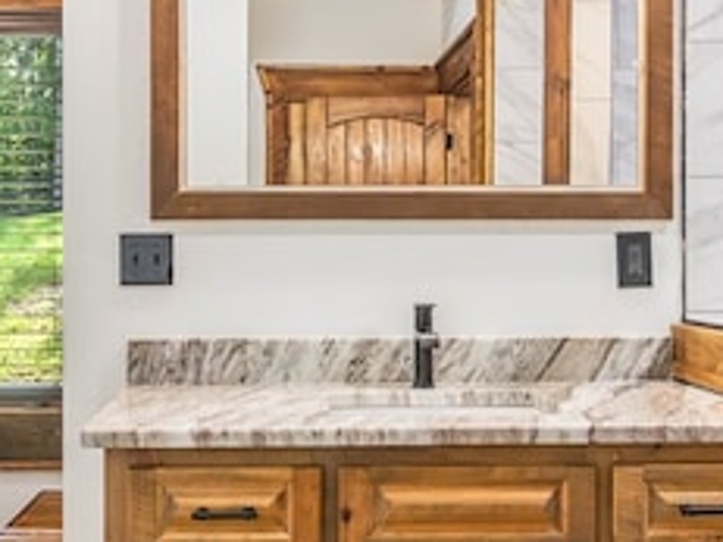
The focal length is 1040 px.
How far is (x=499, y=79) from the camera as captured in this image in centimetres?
221

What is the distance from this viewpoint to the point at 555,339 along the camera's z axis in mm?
2264

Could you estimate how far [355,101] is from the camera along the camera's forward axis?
2.21 metres

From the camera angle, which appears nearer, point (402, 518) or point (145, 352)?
point (402, 518)

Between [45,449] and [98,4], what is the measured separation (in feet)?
5.47

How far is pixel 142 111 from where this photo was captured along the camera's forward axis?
2176 mm

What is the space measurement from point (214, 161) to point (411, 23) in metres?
0.51

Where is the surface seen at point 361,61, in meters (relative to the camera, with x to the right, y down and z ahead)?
(0.00, -0.44, 2.21)

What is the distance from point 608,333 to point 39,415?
1916mm

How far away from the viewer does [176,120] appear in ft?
7.07

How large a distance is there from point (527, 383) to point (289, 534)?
776mm

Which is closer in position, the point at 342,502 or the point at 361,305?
the point at 342,502

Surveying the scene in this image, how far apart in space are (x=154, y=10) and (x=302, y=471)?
41.3 inches

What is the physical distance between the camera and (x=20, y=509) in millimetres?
3286

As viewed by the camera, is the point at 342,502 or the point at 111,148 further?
the point at 111,148

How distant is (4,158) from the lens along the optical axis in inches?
133

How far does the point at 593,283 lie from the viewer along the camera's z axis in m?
2.27

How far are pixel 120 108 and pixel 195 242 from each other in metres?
0.32

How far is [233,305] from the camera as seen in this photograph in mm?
2206

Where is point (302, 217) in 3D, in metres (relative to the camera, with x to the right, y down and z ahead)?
(-0.13, -0.11, 2.21)

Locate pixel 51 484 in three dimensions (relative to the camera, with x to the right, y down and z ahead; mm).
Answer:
(-1008, 690, 3328)
